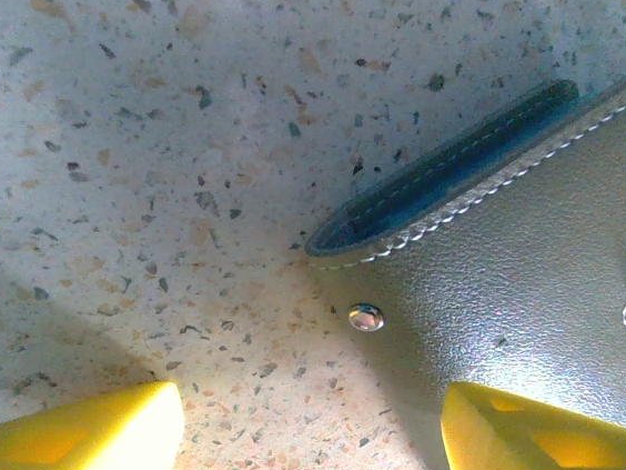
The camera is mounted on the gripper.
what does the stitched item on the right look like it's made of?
Leather or faux leather
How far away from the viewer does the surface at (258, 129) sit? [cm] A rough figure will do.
8
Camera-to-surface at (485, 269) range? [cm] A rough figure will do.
8
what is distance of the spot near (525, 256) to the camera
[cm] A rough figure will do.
9
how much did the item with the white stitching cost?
I can't tell its price from the photo.
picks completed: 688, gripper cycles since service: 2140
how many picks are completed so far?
688 picks are completed.
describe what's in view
A grey leather-like item with white stitching, a dark bluish inside and a shiny metal stud sits on a speckled surface, with two yellow gripper fingers at the bottom edge.
